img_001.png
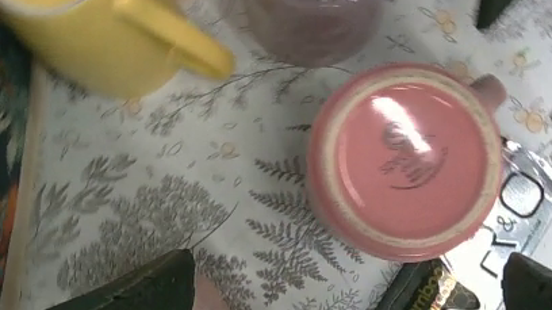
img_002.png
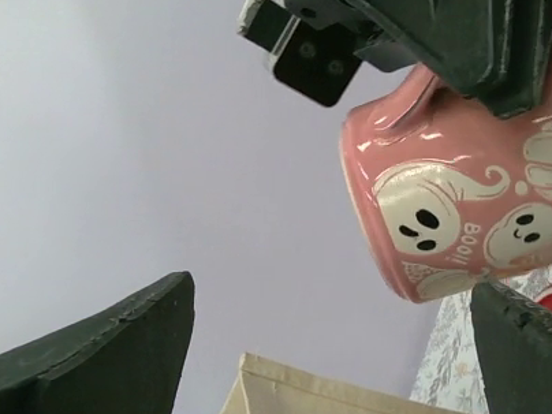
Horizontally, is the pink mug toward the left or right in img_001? Right.
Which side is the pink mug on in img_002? Right.
